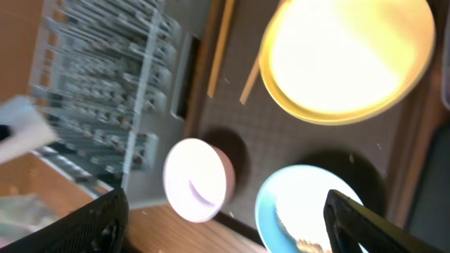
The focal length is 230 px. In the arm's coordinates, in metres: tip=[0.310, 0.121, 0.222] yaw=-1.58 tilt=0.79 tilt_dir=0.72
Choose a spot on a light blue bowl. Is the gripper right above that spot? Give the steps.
Light blue bowl: at (304, 182)
Going straight down, the gripper lands at: (320, 176)
Error right in the picture ~ -0.020 m
Error up in the picture ~ -0.009 m
Picture right, in the arm's axes = (cos(yaw), sin(yaw)) = (cos(-1.58), sin(-1.58)) = (-0.009, -1.000)
Picture up, in the arm's axes = (-sin(yaw), cos(yaw)) = (1.000, -0.009)
Move = error right * picture right + error up * picture up = -0.020 * (-0.009, -1.000) + (-0.009) * (1.000, -0.009) = (-0.009, 0.020) m
Goal = tip + move = (0.310, 0.121) + (-0.009, 0.020) = (0.301, 0.141) m
Distance to move = sqrt((-0.009)**2 + 0.020**2) = 0.022 m
Lined up (within 0.02 m)? 0.022 >= 0.02, so no
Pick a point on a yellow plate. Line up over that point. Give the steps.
Yellow plate: at (322, 117)
Going straight down, the gripper lands at: (320, 176)
Error right in the picture ~ 0.000 m
Error up in the picture ~ 0.070 m
Picture right, in the arm's axes = (cos(yaw), sin(yaw)) = (cos(-1.58), sin(-1.58)) = (-0.009, -1.000)
Picture up, in the arm's axes = (-sin(yaw), cos(yaw)) = (1.000, -0.009)
Move = error right * picture right + error up * picture up = 0.000 * (-0.009, -1.000) + 0.070 * (1.000, -0.009) = (0.070, -0.001) m
Goal = tip + move = (0.310, 0.121) + (0.070, -0.001) = (0.380, 0.120) m
Distance to move = sqrt(0.070**2 + (-0.001)**2) = 0.070 m
Lined up before the move (within 0.02 m)? 0.070 >= 0.02, so no
